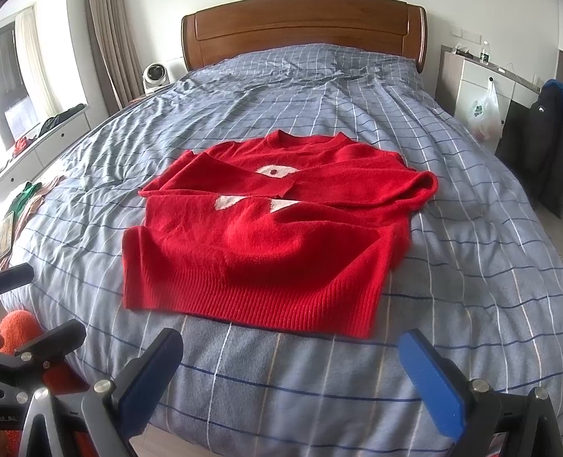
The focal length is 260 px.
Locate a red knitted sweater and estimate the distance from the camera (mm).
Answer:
(261, 242), 255 mm

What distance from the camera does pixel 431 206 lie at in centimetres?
34.4

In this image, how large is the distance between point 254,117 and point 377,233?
1.718 ft

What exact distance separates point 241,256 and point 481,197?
0.41 metres

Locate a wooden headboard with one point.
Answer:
(303, 26)

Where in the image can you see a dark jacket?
(552, 138)

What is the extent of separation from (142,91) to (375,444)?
2800mm

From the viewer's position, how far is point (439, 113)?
66.5 cm

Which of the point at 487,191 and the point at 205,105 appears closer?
the point at 487,191

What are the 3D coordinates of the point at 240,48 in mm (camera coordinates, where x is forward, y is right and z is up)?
(1533, -312, 1355)

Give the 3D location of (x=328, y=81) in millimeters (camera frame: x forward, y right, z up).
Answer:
(1015, 206, 684)

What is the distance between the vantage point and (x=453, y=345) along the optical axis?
7.20 inches

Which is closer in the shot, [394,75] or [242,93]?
[242,93]

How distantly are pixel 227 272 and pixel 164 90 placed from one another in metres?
1.56

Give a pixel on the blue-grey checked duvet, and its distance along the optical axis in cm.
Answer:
(473, 229), 29.2 cm

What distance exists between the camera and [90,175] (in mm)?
521

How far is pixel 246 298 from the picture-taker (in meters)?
0.23

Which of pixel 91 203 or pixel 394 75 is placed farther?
pixel 394 75

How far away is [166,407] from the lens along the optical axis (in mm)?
189

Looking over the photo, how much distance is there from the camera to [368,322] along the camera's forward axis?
7.75 inches

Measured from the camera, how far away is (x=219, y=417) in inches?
7.03
